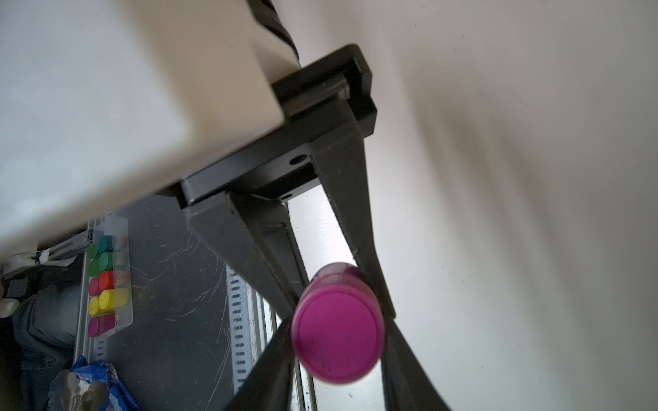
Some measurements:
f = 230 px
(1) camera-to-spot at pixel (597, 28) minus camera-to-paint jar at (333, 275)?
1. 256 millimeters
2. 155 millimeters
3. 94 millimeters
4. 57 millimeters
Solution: 2. 155 millimeters
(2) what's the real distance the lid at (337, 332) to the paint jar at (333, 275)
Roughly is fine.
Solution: 18 millimeters
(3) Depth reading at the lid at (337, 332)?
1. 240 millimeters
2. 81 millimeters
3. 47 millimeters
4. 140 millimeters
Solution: 2. 81 millimeters
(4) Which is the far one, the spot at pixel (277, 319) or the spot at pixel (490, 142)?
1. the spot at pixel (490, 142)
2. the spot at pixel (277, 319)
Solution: 2. the spot at pixel (277, 319)
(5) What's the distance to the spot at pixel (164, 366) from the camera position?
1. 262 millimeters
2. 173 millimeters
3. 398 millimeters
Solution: 3. 398 millimeters
